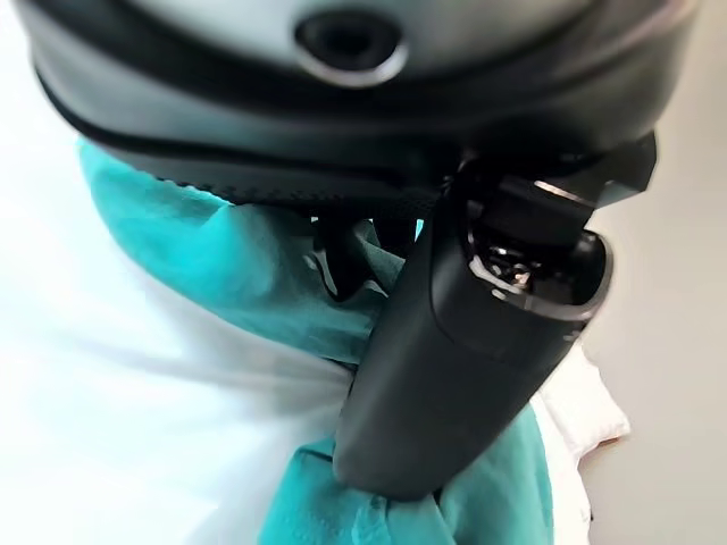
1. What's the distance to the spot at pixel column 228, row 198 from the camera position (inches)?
3.2 inches
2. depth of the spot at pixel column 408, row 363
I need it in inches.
2.6 inches
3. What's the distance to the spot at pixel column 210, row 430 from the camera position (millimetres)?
131 millimetres
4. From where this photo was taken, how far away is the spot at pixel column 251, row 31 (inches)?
1.9 inches
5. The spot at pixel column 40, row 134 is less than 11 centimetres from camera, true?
no
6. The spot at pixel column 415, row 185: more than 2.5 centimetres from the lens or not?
yes
